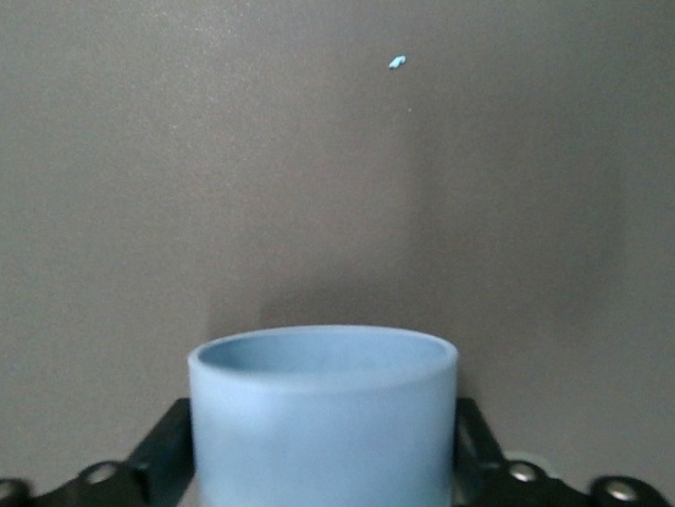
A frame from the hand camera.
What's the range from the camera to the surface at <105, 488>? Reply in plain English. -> From the lens, the surface at <105, 488> is about 105 millimeters away.
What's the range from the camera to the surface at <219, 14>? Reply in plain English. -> From the lens, the surface at <219, 14> is about 193 millimeters away.
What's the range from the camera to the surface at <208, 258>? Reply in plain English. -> From the lens, the surface at <208, 258> is about 184 millimeters away.
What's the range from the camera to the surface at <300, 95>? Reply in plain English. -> From the lens, the surface at <300, 95> is about 189 millimeters away.
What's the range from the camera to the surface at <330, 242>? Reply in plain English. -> From the lens, the surface at <330, 242> is about 183 millimeters away.
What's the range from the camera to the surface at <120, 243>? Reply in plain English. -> From the lens, the surface at <120, 243> is about 185 millimeters away.
